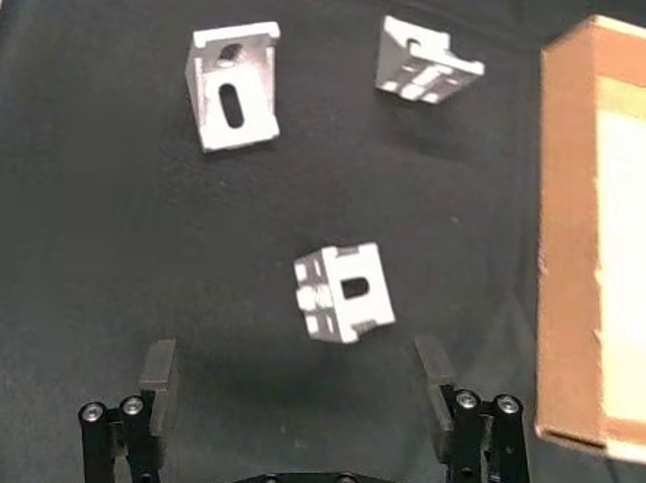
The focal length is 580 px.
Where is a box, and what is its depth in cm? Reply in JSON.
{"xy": [629, 118], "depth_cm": 32.1}
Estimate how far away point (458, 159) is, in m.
0.288
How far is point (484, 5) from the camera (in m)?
0.316
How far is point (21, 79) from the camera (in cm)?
24.8
